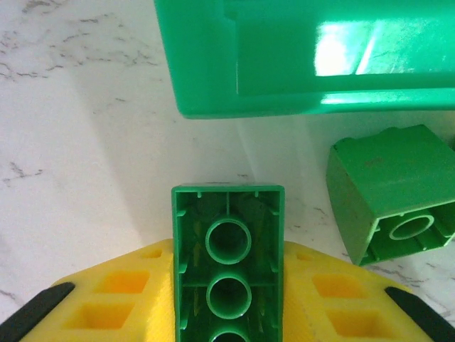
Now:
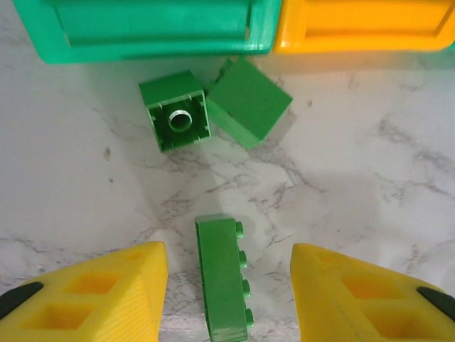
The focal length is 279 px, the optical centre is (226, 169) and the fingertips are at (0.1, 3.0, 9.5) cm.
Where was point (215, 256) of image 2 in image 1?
out of view
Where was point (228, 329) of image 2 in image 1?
out of view
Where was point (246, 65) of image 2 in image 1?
out of view
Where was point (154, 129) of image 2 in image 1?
[369, 241]
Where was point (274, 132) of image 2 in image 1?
out of view
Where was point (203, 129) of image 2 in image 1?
[438, 236]
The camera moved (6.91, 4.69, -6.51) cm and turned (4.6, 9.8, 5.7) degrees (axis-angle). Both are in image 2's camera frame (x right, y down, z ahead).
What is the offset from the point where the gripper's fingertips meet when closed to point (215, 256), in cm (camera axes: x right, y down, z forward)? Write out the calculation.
In image 1: out of view, so can't triangulate
Depth by eye ≈ 14.2 cm
Right of the camera = (x - centre x) · depth / focal length = (215 - 226) · 14.2 / 279 = -0.6 cm
Down from the camera = (y - centre y) · depth / focal length = (256 - 169) · 14.2 / 279 = 4.4 cm
Offset = (right, down, depth) - fingertips = (-0.6, 4.4, 14.2) - (0.1, 3.0, 9.5) = (-0.7, 1.4, 4.7) cm
Between the fingers? no
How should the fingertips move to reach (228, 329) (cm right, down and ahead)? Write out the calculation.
In image 1: out of view, so can't triangulate
Depth by eye ≈ 14.1 cm
Right of the camera = (x - centre x) · depth / focal length = (228 - 226) · 14.1 / 279 = 0.1 cm
Down from the camera = (y - centre y) · depth / focal length = (329 - 169) · 14.1 / 279 = 8.1 cm
Offset = (right, down, depth) - fingertips = (0.1, 8.1, 14.1) - (0.1, 3.0, 9.5) = (0.0, 5.1, 4.6) cm
Between the fingers? no
